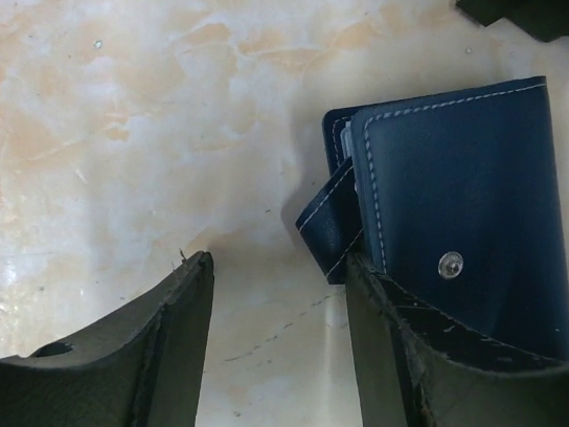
Point [75, 164] or point [203, 276], farther from camera?
=> point [75, 164]
The navy-blue card holder located at [465, 185] or point [306, 198]: which one is nearer the camera?
=> navy-blue card holder located at [465, 185]
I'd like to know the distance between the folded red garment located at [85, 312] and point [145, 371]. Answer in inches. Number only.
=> no folded red garment visible
distance from camera to point [427, 140]? Answer in inches. Number only.
=> 5.2
